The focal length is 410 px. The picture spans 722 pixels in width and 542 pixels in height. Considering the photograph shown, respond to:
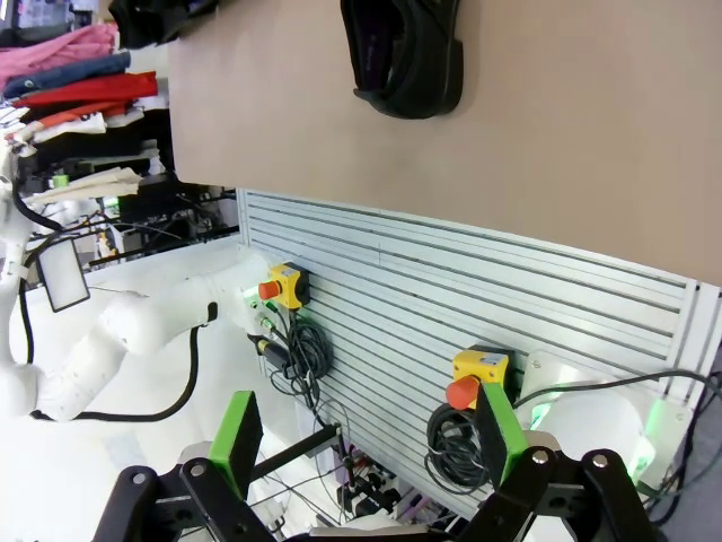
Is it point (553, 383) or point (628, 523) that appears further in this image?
point (553, 383)

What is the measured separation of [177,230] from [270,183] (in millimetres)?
3160

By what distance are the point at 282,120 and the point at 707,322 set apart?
61.9 centimetres

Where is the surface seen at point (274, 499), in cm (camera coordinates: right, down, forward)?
(-27.7, 71.4, 117.5)

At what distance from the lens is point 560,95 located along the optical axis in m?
0.284

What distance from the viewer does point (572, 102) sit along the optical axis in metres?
0.278

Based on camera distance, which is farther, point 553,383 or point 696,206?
point 553,383

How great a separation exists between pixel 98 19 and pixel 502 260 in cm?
649.5

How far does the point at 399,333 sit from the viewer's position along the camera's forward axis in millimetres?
715

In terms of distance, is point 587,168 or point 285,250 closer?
point 587,168

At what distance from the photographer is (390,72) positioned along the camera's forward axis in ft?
1.011

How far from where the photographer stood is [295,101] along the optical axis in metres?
0.536

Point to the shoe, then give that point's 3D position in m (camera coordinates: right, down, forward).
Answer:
[407,57], at (0.039, -0.179, 0.297)

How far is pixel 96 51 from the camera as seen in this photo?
4.834 ft

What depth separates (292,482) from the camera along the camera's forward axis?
3.620 feet

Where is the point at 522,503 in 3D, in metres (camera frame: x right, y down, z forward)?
(0.037, 0.051, 0.078)

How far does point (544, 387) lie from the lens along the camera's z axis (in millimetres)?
500

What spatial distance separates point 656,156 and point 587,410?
330 mm
